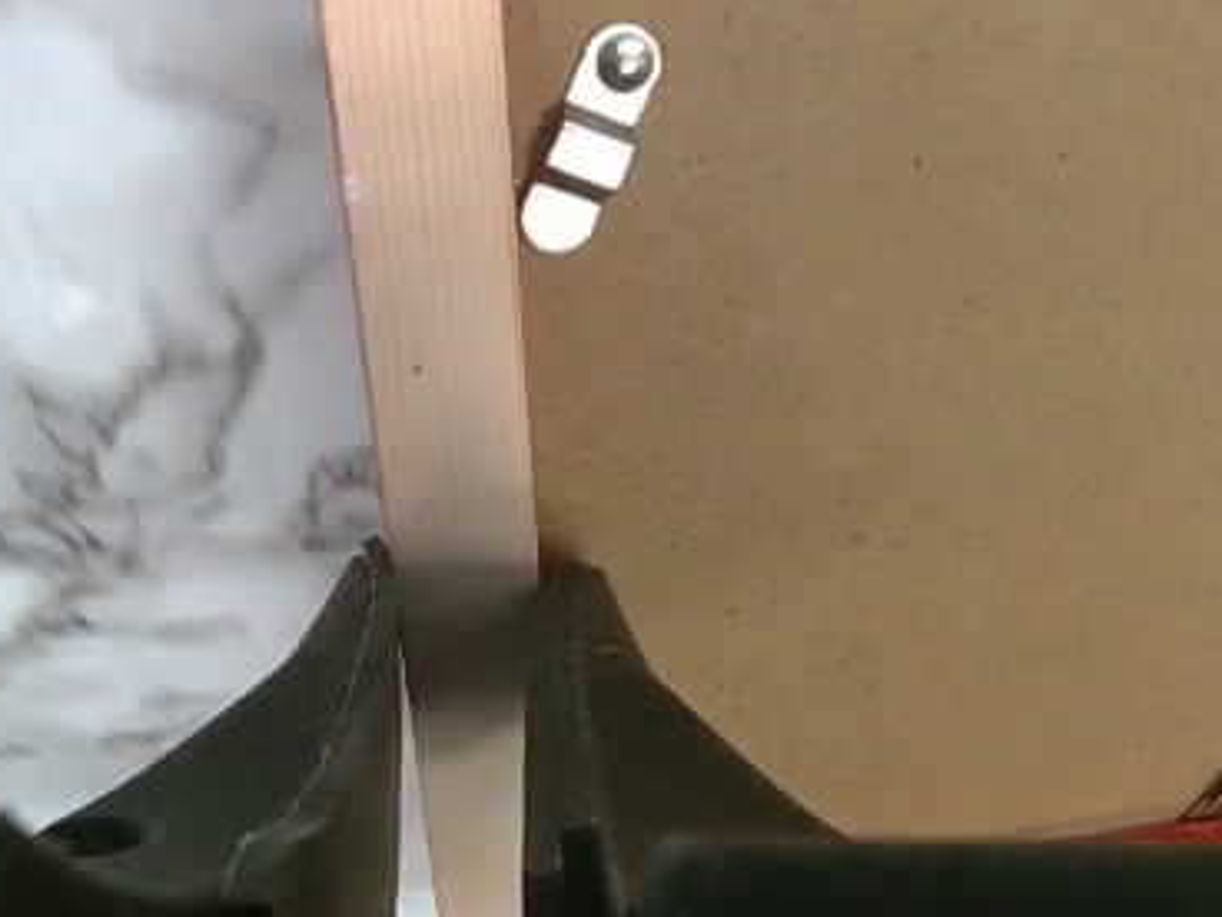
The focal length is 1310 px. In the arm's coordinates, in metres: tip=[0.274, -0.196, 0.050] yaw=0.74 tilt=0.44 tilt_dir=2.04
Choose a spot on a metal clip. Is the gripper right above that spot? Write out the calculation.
Metal clip: pixel (586, 167)
Going straight down, the gripper lands at: (491, 598)
Gap right in the picture ≈ 0.011 m
Gap up in the picture ≈ 0.048 m
Picture right, in the arm's axes = (cos(yaw), sin(yaw)) = (cos(0.74), sin(0.74)) = (0.738, 0.674)
Picture up, in the arm's axes = (-sin(yaw), cos(yaw)) = (-0.674, 0.738)
Move = gap right × picture right + gap up × picture up = 0.011 × (0.738, 0.674) + 0.048 × (-0.674, 0.738) = (-0.024, 0.043) m
Goal = tip + move = (0.274, -0.196) + (-0.024, 0.043) = (0.250, -0.153) m
Length of the move = √((-0.024)² + 0.043²) = 0.049 m
Lined up (within 0.02 m)? 0.049 ≥ 0.02, so no
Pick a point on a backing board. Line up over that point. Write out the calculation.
Backing board: pixel (1064, 360)
Going straight down, the gripper lands at: (491, 598)
Gap right in the picture ≈ 0.071 m
Gap up in the picture ≈ 0.021 m
Picture right, in the arm's axes = (cos(yaw), sin(yaw)) = (cos(0.74), sin(0.74)) = (0.738, 0.674)
Picture up, in the arm's axes = (-sin(yaw), cos(yaw)) = (-0.674, 0.738)
Move = gap right × picture right + gap up × picture up = 0.071 × (0.738, 0.674) + 0.021 × (-0.674, 0.738) = (0.038, 0.063) m
Goal = tip + move = (0.274, -0.196) + (0.038, 0.063) = (0.312, -0.133) m
Length of the move = √(0.038² + 0.063²) = 0.074 m
Lined up before the move (within 0.02 m)? 0.074 ≥ 0.02, so no
